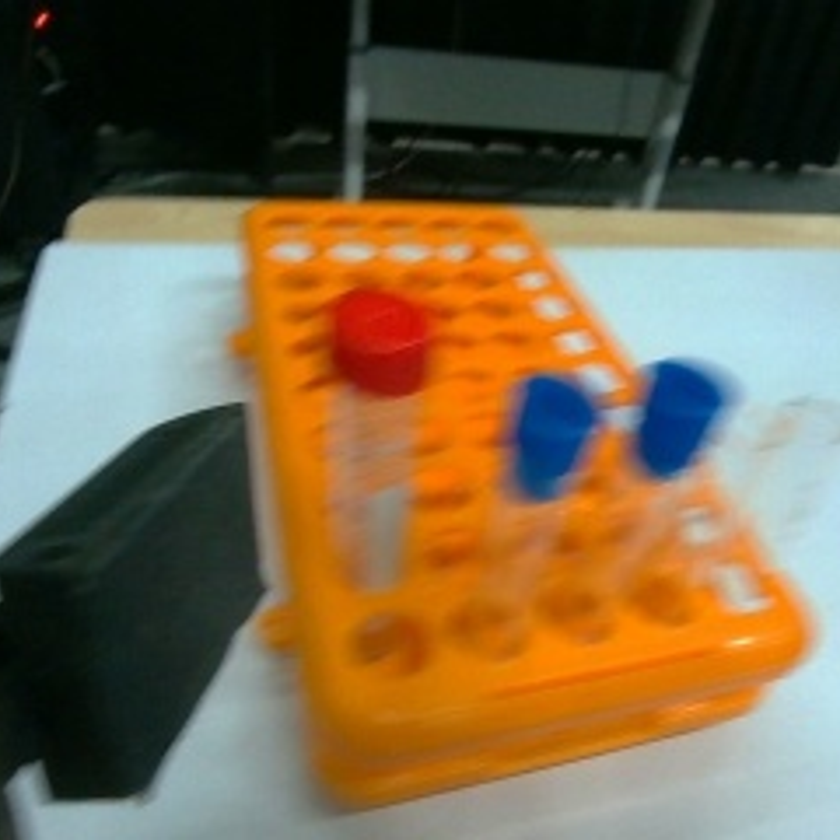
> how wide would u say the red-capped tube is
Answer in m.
0.016 meters
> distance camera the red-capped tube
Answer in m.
0.131 meters
